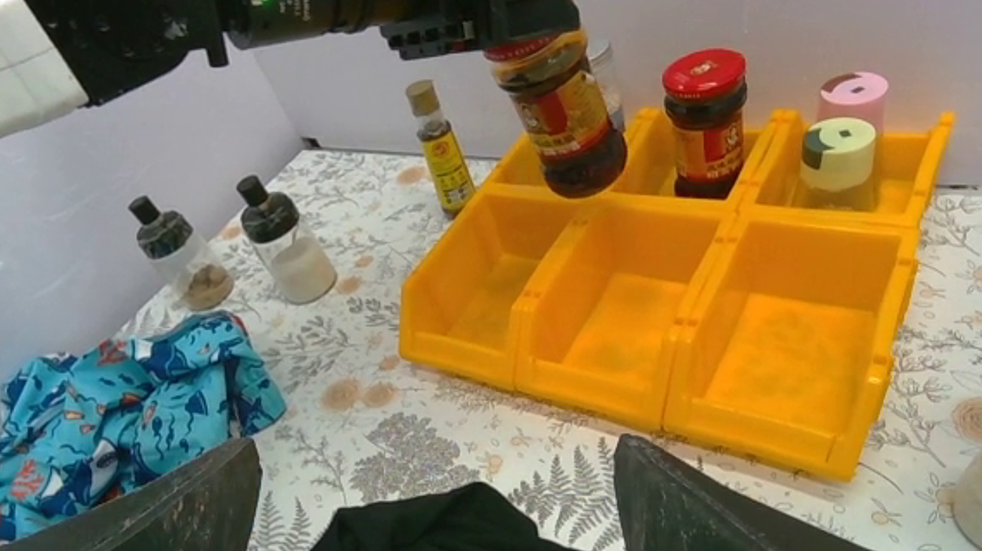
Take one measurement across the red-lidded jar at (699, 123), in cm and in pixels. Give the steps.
Actual span ≈ 5.8 cm
Edge pixels: (673, 123), (742, 123)
Span in the image = 742 − 673 = 69 px
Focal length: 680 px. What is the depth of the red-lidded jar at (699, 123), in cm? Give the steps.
Depth = focal length × actual span ÷ span in the image = 680 × 5.8 ÷ 69 = 57.2 cm
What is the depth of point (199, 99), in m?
0.900
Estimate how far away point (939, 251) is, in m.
0.534
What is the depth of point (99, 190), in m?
0.818
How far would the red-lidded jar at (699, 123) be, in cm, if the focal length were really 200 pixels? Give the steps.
Depth = focal length × actual span ÷ span in the image = 200 × 5.8 ÷ 69 = 16.8 cm
